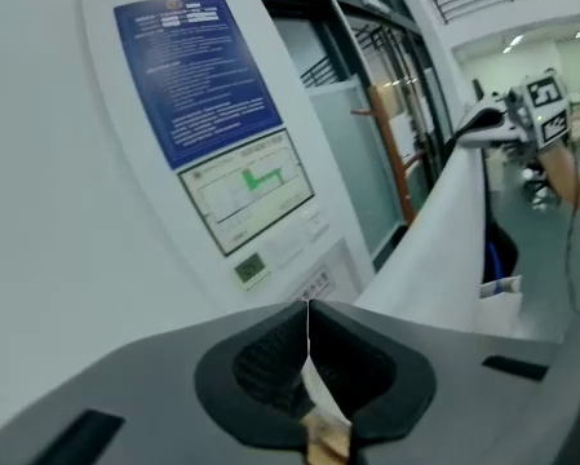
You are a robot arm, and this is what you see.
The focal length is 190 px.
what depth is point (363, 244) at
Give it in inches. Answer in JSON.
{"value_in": 29.3}
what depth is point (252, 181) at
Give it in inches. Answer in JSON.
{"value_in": 17.8}
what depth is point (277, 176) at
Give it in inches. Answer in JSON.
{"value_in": 19.1}
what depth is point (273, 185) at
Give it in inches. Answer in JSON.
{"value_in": 19.0}
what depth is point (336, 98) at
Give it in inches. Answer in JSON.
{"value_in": 42.4}
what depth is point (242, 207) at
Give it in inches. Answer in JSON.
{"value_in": 17.6}
